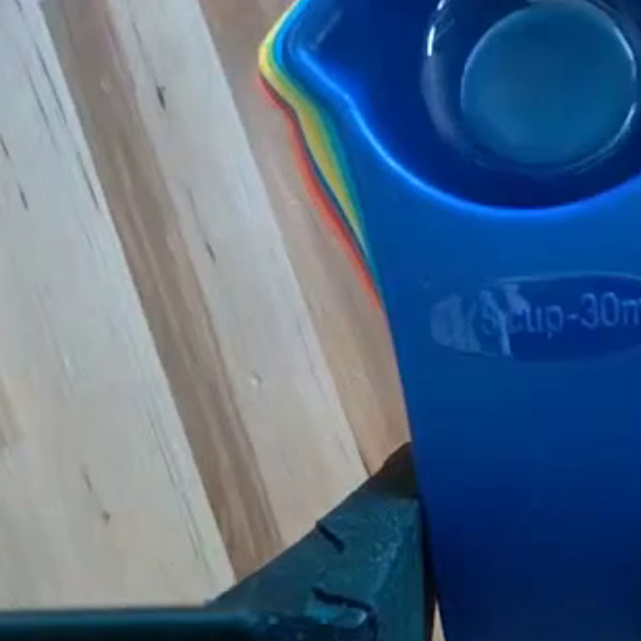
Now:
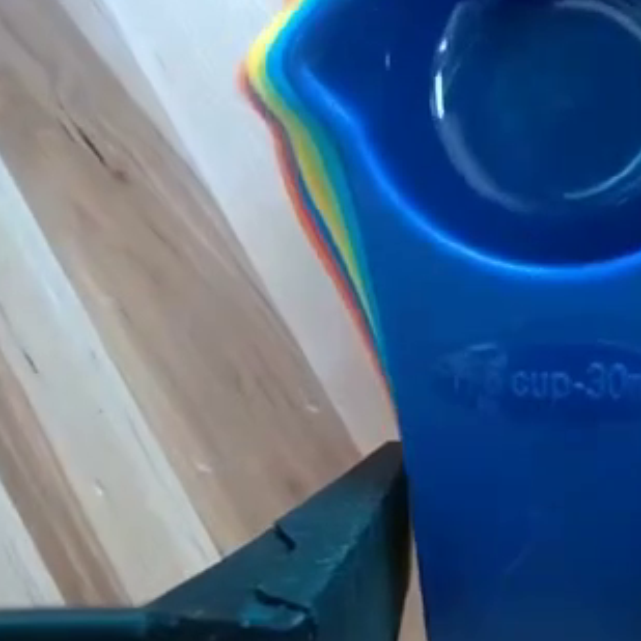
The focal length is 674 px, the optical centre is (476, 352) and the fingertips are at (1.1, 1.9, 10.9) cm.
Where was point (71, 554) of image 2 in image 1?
[218, 443]
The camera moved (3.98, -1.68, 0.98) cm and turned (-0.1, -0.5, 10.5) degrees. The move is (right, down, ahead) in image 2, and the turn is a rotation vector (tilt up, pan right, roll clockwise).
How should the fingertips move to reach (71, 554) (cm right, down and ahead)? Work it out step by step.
In image 1: (218, 443)
Lens distortion: small
Corrected for the turn = (218, 443) rotated by (0.1, 0.5, -10.5) degrees = (245, 486)
Shift in x = 245 - 71 = 174 px
Pixels from centre = 245 - 476 = -231 px
Depth = (focal length · move right - pixels from centre · move ahead) / shift = (674 · 3.98 - (-231) · 0.98) / 174 = (2682.52 - (-226.38)) / 174 = 2908.9 / 174 = 16.7 cm
Right of the camera ≈ -10.2 cm
Down from the camera ≈ 5.1 cm
From the fingertips = (right, down, depth) - fingertips = (-10.2, 5.1, 16.7) - (1.1, 1.9, 10.9) = (-11.3, 3.2, 5.8) cm
Would the fingertips close on that exact spot? no
